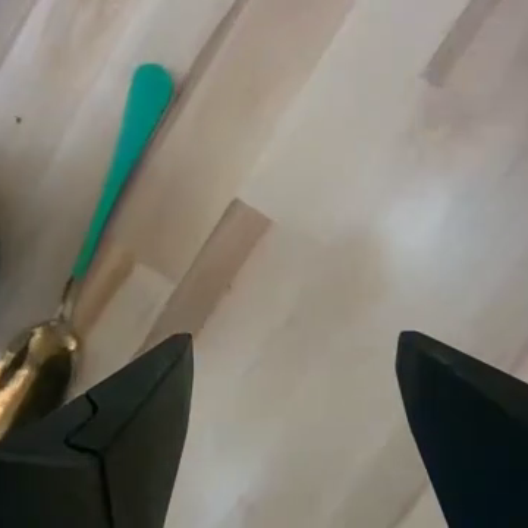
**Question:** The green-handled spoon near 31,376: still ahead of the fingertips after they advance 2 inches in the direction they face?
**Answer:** Yes

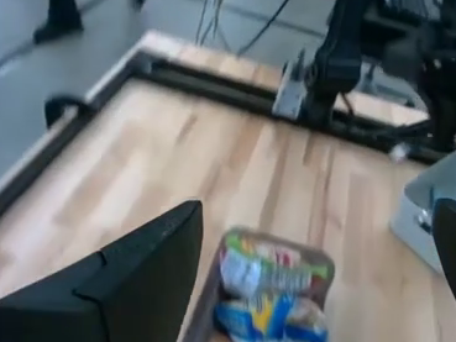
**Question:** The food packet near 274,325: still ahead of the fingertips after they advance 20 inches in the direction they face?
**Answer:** No

